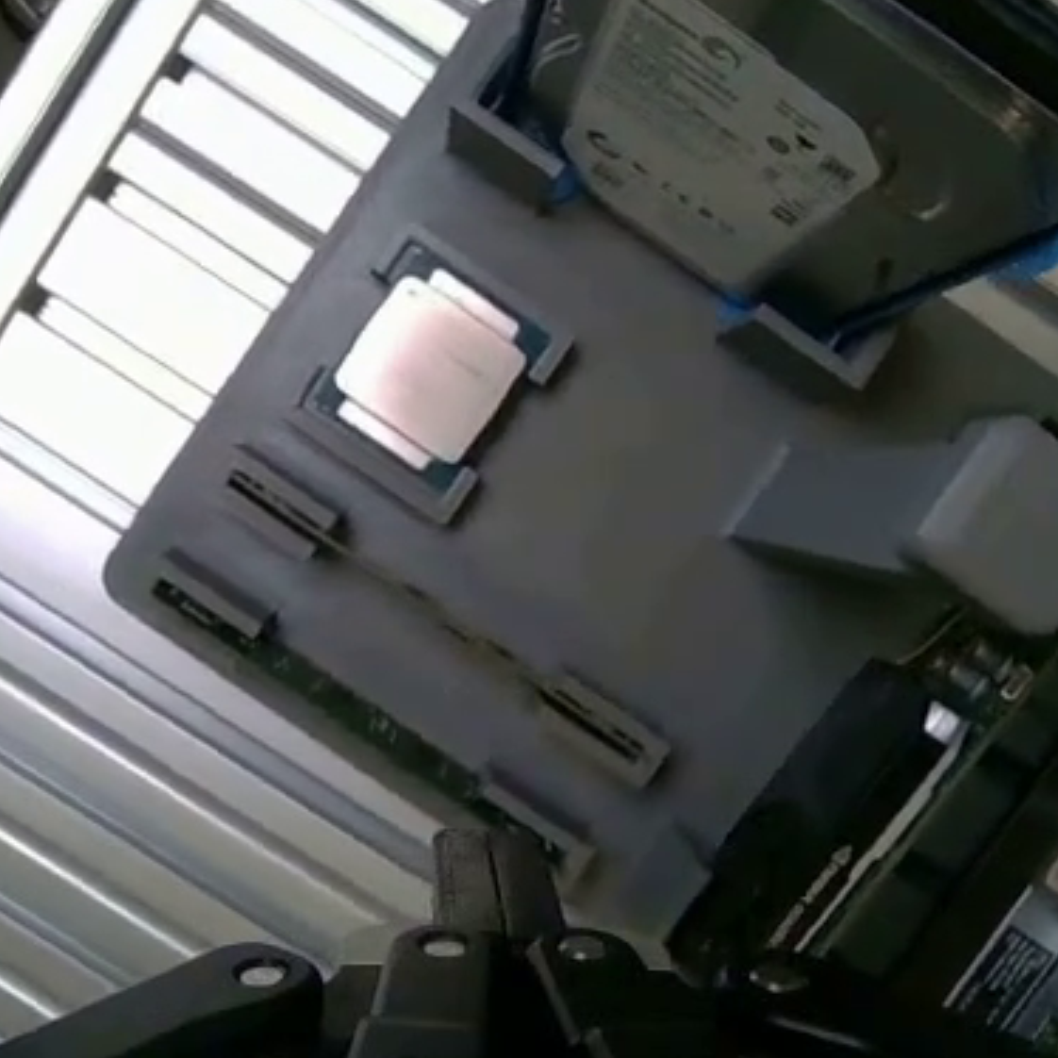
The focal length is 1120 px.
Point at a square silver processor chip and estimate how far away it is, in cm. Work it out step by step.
Position in the image: (434, 363)
Opposite edges: (380, 446), (480, 295)
Size in the image = √((480 − 380)² + (446 − 295)²) = 181 px
True size ≈ 5.0 cm
Depth = focal length × true size ÷ size in the image = 1120 × 5.0 ÷ 181 = 30.9 cm
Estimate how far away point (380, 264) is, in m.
0.307
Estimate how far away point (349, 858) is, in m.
0.336
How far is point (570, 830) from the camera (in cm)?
32.4
